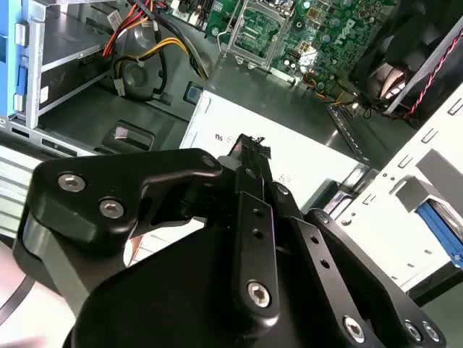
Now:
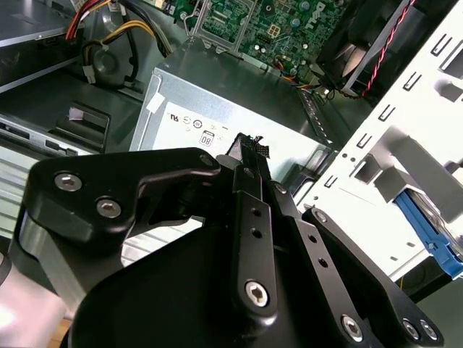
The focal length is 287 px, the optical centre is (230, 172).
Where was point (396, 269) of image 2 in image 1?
[412, 276]
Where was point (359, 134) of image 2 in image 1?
[400, 155]
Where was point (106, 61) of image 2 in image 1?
[135, 75]
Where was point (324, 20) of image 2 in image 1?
[353, 36]
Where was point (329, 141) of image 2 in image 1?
[365, 159]
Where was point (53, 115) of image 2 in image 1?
[91, 130]
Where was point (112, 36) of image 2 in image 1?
[149, 53]
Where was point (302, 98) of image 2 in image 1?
[332, 113]
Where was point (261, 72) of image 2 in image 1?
[288, 85]
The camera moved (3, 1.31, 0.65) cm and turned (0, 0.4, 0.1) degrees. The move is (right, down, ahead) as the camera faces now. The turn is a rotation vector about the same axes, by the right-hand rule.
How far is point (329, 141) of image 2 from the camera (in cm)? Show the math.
In image 1: (365, 159)
Lens distortion: small
With the camera's turn undone = (365, 159) rotated by (0, -0.4, -0.1) degrees = (363, 159)
Disparity in x = 363 - 329 = 34 px
Pixels from centre = 363 - 230 = 133 px
Depth = (focal length × move right - pixels from centre × move ahead) / disparity = (287 × 3 - 133 × 0.65) / 34 = (861 - 86.45) / 34 = 774.55 / 34 = 22.8 cm
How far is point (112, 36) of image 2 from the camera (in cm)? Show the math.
In image 1: (149, 53)
Lens distortion: small
With the camera's turn undone = (149, 53) rotated by (0, -0.4, -0.1) degrees = (147, 53)
Disparity in x = 147 - 112 = 35 px
Pixels from centre = 147 - 230 = -83 px
Depth = (focal length × move right - pixels from centre × move ahead) / disparity = (287 × 3 - (-83) × 0.65) / 35 = (861 - (-53.95)) / 35 = 914.95 / 35 = 26.1 cm
